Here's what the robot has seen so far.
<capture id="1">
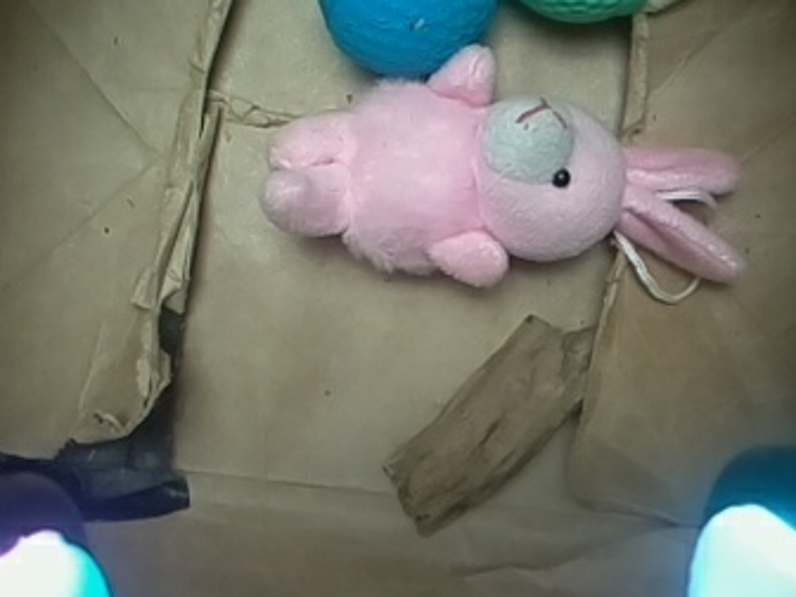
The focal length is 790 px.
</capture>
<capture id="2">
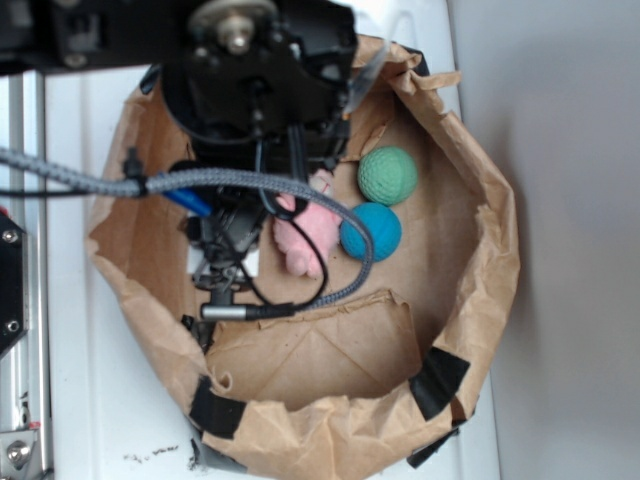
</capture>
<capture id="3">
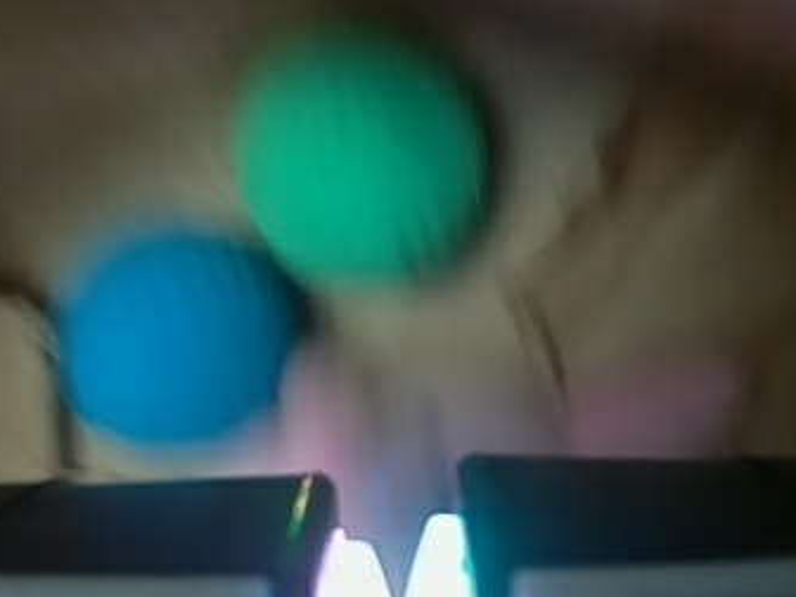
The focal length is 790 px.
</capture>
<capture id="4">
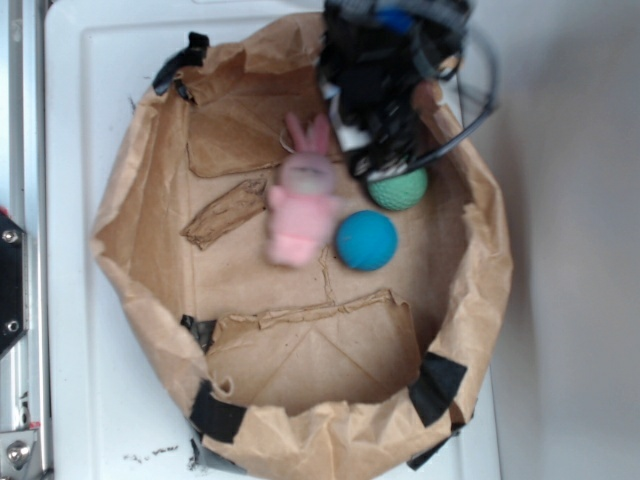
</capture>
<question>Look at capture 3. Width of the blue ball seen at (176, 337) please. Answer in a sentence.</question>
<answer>The estimated width of the blue ball seen at (176, 337) is 40 millimetres.</answer>
